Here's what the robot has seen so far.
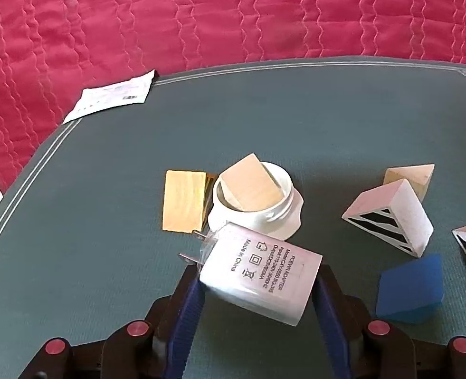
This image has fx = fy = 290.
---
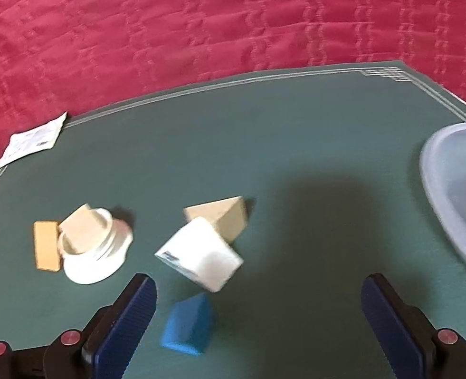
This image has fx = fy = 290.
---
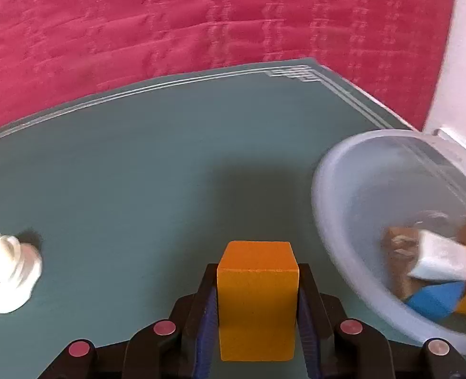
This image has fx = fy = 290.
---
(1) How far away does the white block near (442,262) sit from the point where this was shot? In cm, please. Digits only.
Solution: 14.5
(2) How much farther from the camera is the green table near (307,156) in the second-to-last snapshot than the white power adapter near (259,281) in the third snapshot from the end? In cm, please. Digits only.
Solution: 16.8
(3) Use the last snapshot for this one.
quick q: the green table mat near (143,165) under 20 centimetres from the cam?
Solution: no
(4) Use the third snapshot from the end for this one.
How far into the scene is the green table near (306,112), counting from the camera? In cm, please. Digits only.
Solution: 29.5
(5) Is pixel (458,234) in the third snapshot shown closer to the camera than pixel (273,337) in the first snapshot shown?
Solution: no
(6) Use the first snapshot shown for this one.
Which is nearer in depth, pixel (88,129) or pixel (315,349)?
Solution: pixel (315,349)
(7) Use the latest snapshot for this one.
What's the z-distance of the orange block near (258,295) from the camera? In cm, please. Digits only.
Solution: 10.3
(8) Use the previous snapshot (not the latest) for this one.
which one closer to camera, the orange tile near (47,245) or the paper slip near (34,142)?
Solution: orange tile
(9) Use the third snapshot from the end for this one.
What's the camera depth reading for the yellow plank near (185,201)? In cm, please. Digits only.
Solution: 19.4
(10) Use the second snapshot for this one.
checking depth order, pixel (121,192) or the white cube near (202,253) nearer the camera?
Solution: white cube near (202,253)
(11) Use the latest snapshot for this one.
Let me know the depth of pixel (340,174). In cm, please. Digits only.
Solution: 22.3
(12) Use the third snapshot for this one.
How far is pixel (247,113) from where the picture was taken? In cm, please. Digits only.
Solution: 35.2
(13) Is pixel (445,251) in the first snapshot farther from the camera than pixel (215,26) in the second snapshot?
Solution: no
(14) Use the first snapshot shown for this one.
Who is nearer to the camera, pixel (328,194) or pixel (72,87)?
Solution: pixel (328,194)
